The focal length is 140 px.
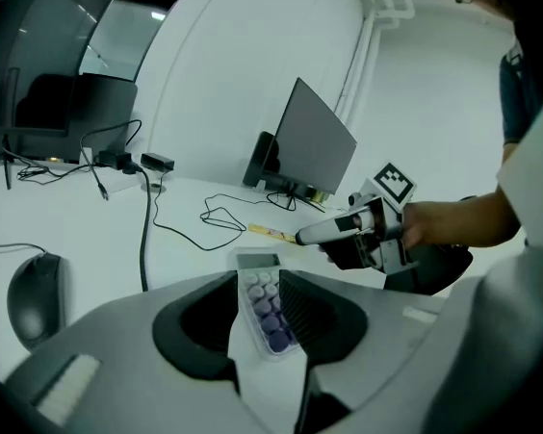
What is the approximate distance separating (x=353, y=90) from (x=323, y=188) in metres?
0.791

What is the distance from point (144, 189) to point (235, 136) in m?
0.426

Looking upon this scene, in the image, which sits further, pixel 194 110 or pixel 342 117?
pixel 342 117

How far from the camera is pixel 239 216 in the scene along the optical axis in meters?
0.375

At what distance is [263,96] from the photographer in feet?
1.745

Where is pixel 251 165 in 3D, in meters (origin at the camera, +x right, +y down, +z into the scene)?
(-0.079, -0.206, 0.559)

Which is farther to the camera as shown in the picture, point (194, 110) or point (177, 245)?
point (194, 110)

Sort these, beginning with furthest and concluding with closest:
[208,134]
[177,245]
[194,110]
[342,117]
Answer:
[342,117], [208,134], [194,110], [177,245]

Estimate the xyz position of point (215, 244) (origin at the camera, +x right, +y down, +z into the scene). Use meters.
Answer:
(-0.096, 0.049, 0.238)

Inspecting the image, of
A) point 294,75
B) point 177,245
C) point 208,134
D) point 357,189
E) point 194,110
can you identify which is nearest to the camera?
point 177,245

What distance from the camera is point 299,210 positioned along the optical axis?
0.655 meters

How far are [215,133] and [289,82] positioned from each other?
1.554 ft

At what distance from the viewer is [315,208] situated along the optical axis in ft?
2.635

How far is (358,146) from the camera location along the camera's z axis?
983 millimetres

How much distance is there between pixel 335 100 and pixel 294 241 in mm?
1069

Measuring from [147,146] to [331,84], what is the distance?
1.118 metres

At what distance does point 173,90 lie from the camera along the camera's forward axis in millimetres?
323

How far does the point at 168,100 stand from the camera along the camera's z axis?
33.2cm

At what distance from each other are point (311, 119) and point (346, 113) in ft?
1.952

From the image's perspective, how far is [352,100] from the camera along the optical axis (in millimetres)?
855

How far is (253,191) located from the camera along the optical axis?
0.636m

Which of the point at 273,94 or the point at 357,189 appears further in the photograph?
the point at 357,189

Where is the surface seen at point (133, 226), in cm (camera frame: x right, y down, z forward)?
(-21.8, 1.9, 17.6)
